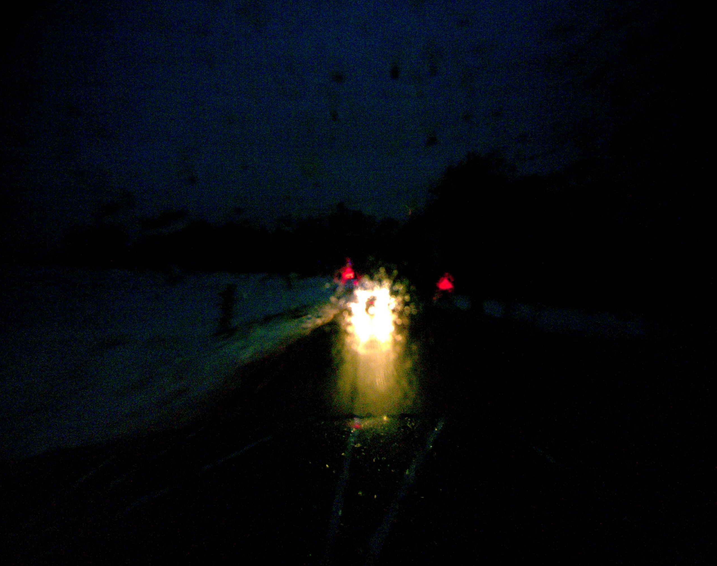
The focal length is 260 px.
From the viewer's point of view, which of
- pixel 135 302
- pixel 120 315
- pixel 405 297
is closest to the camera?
pixel 120 315

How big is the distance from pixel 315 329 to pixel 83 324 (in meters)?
7.31

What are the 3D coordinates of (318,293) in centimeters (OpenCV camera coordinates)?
(-437, 121, 2802)

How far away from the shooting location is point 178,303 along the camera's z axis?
14601 mm

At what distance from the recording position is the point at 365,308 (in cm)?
1907

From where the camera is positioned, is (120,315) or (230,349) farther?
(120,315)

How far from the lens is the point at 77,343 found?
5996 mm

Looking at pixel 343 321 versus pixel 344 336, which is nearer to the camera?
pixel 344 336

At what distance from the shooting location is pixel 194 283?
2954 cm

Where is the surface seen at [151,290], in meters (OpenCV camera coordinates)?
(-16.78, 0.64, 20.71)

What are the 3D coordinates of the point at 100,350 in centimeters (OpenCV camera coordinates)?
(-579, 152, 570)

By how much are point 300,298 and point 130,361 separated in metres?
16.7

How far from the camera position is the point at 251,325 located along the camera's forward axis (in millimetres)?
9145

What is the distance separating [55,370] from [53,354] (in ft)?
3.54

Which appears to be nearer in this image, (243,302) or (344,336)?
(344,336)

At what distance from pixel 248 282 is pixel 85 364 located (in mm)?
34341

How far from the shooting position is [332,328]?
9949 millimetres

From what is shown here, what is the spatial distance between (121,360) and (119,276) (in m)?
35.7

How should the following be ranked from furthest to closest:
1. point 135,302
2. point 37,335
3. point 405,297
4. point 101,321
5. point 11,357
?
point 405,297 → point 135,302 → point 101,321 → point 37,335 → point 11,357

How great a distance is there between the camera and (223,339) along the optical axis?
22.7ft

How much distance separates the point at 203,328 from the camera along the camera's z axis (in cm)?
867

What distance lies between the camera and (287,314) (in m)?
12.4

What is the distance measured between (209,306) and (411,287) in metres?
63.4
